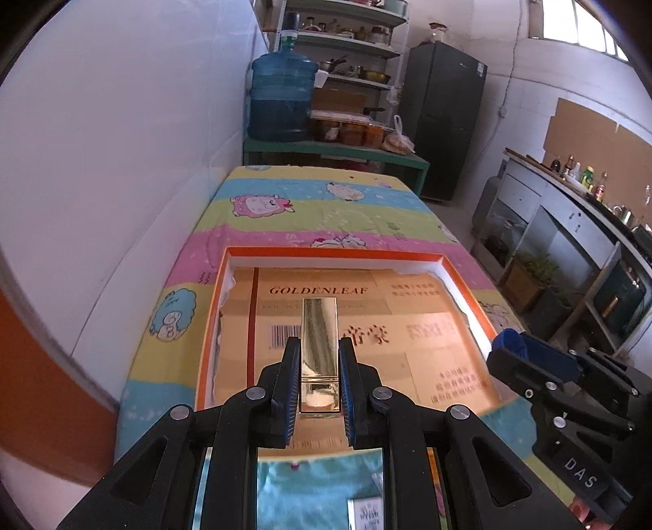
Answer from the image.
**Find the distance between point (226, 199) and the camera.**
Approx. 18.2 in

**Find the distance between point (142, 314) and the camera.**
Approx. 8.5 in

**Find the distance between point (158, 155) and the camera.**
Approx. 9.0 in

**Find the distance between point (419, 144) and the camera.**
Approx. 68.3 in

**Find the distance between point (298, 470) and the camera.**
Approx. 5.8 in

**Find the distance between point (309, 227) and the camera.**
Approx. 16.0 in

